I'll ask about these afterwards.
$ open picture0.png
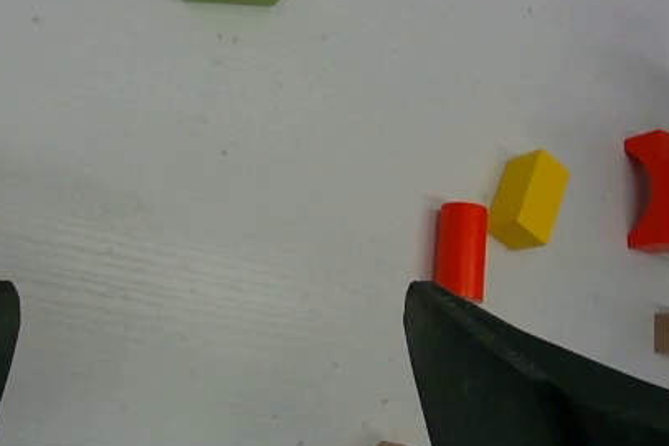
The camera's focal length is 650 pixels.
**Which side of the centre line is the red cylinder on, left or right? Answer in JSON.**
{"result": "right"}

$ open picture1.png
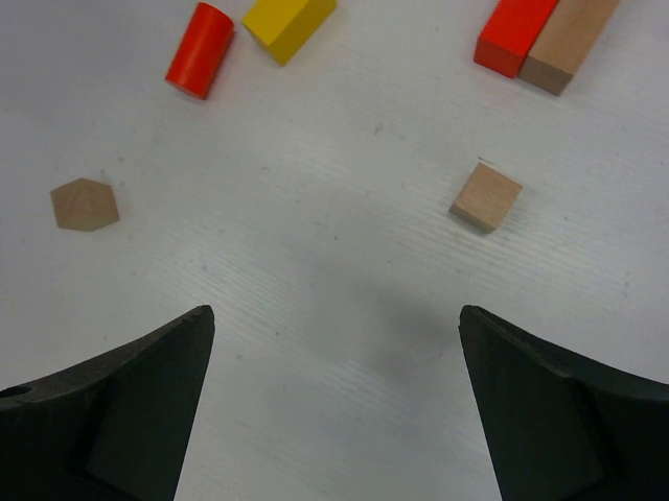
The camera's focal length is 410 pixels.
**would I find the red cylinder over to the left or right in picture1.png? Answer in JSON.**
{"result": "left"}

